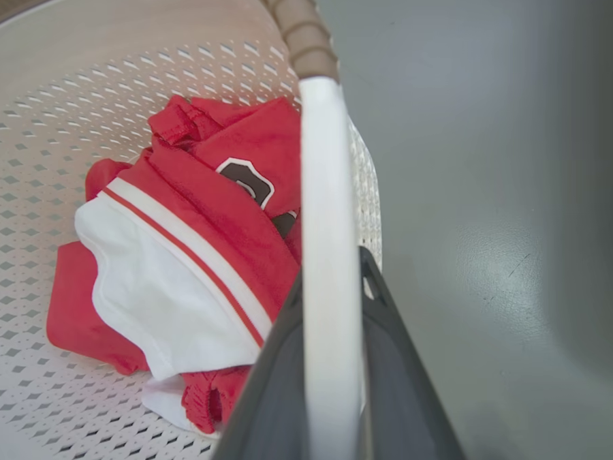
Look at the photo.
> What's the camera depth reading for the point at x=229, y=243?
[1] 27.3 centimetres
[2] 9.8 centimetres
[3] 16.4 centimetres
[3] 16.4 centimetres
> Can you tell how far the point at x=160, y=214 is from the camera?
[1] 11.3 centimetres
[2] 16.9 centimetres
[2] 16.9 centimetres
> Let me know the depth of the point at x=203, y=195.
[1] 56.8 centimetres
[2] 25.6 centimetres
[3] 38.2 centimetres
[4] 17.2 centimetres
[4] 17.2 centimetres
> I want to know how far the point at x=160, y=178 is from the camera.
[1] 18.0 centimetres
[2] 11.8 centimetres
[1] 18.0 centimetres
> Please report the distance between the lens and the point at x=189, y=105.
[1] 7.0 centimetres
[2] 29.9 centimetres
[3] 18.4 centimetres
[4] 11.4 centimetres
[3] 18.4 centimetres
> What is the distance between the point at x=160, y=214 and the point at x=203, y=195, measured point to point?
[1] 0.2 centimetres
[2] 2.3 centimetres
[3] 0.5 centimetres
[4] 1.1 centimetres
[2] 2.3 centimetres
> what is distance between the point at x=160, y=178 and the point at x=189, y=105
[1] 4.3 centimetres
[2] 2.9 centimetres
[1] 4.3 centimetres
